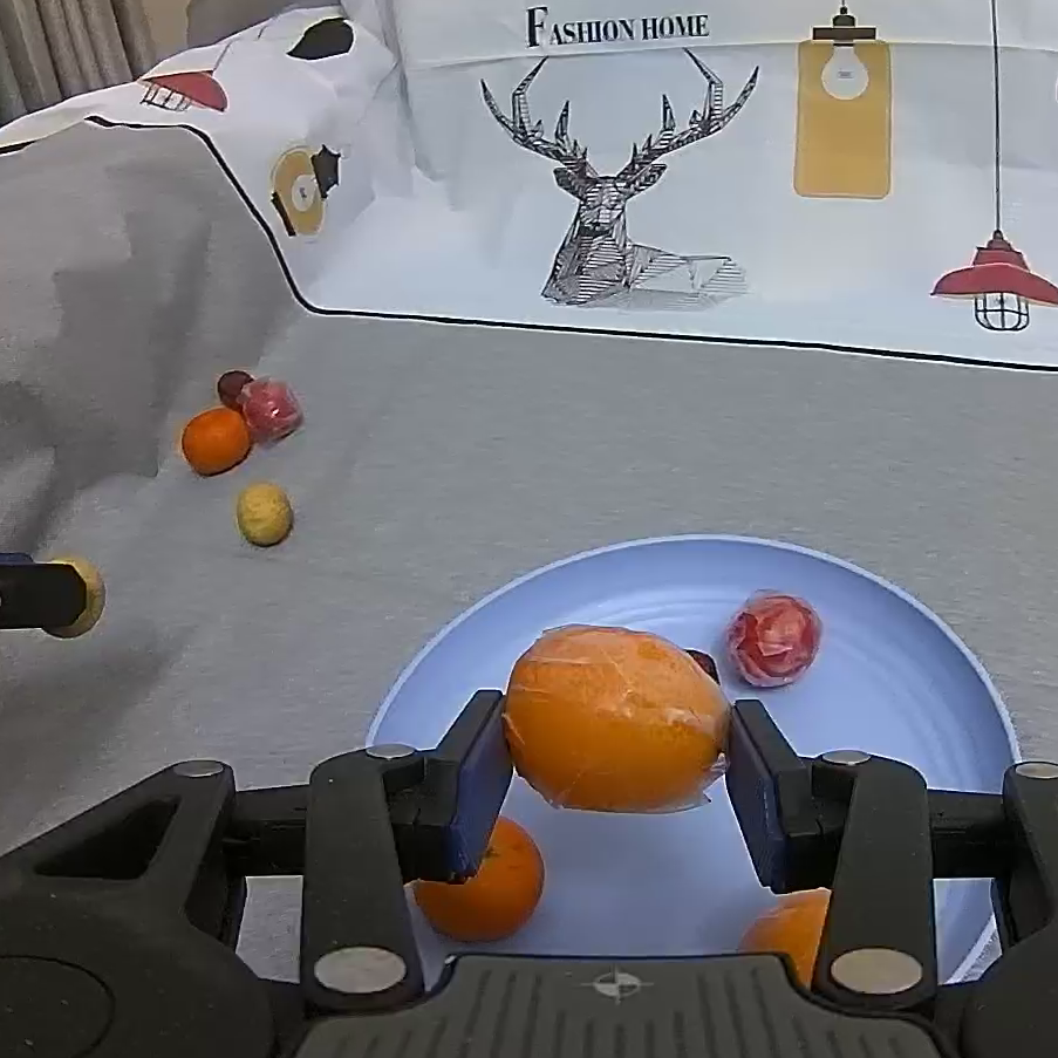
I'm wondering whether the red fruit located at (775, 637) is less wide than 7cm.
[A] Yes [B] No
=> A
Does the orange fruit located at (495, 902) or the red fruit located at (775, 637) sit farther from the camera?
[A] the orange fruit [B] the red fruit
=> B
